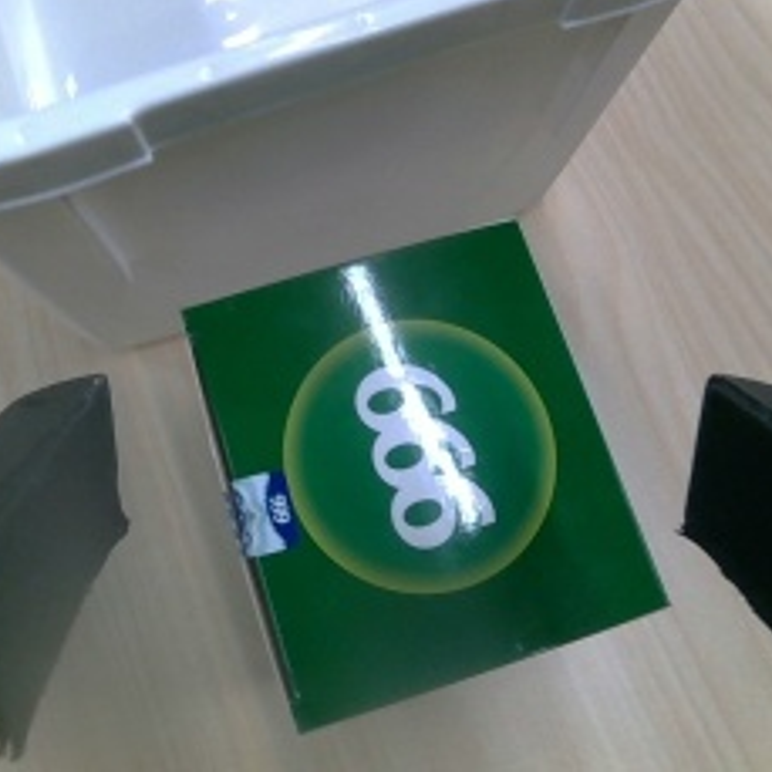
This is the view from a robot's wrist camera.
Give me the width of the green box, please. 2.9 inches
Where along the depth axis is the green box, counting from the camera? 5.6 inches
